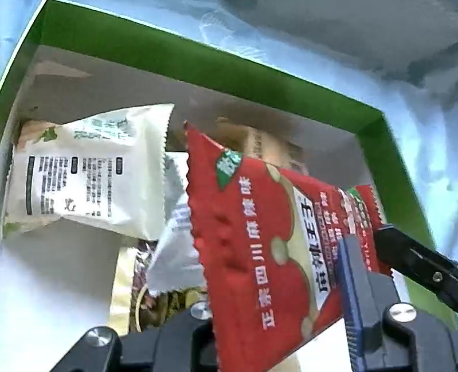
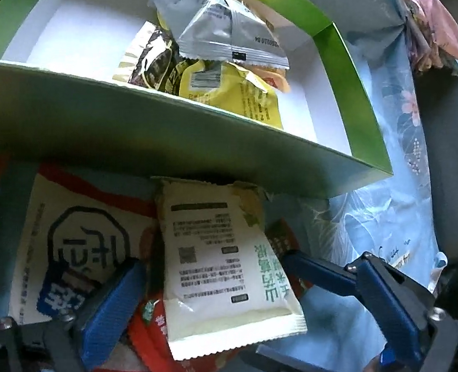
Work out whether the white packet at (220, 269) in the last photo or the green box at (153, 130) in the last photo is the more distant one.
The white packet.
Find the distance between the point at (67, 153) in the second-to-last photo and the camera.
6.6 in.
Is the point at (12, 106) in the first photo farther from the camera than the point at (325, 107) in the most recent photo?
No.
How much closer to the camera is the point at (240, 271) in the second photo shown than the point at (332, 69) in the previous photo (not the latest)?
11.0 in.
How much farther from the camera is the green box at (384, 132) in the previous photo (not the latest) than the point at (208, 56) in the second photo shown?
5.6 in.
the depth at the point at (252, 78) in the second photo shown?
6.7 in.
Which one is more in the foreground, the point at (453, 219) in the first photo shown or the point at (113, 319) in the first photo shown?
The point at (113, 319) in the first photo shown.
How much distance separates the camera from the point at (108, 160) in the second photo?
4.5 in.
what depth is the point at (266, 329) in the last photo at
4.4 in.
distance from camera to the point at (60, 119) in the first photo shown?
8.0 in.
